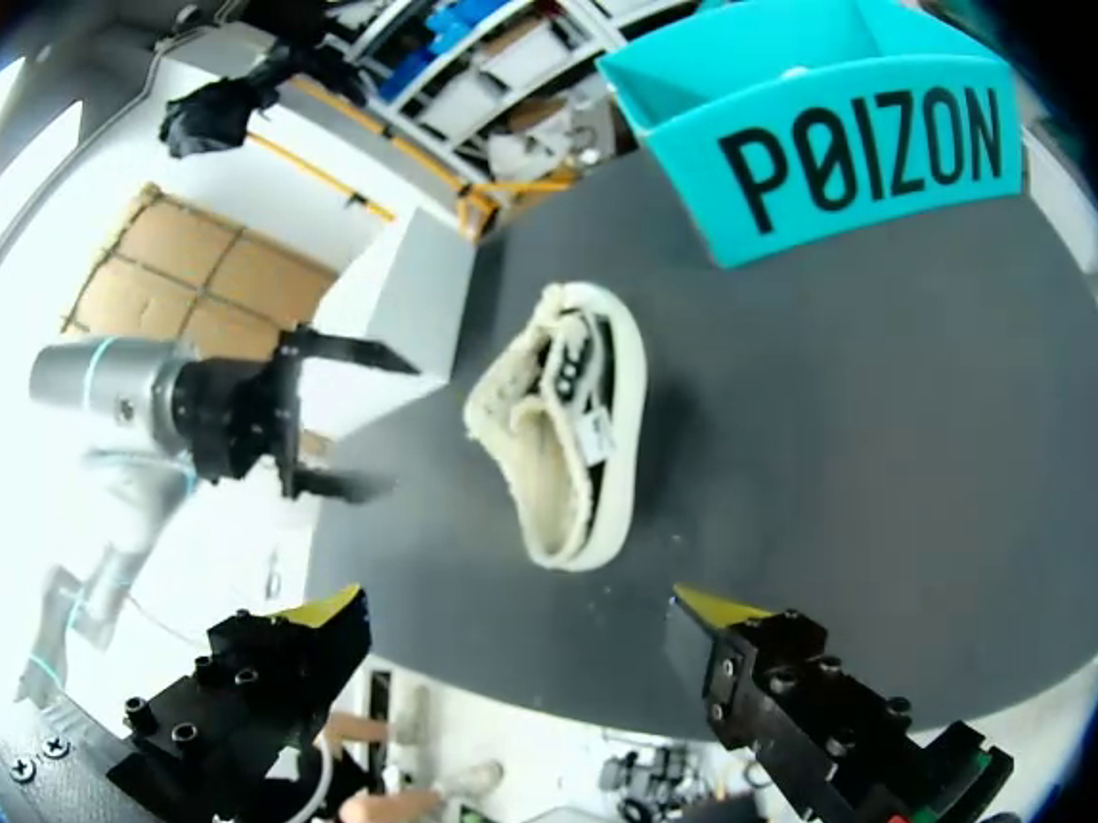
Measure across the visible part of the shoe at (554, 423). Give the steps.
True span ~ 13.4 cm
Edges: (466, 413), (639, 433)
Span in the image = sqrt((639 - 466)**2 + (433 - 413)**2) = 174 px
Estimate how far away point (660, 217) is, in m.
0.37
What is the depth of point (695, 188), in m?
0.23
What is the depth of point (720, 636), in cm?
7.4
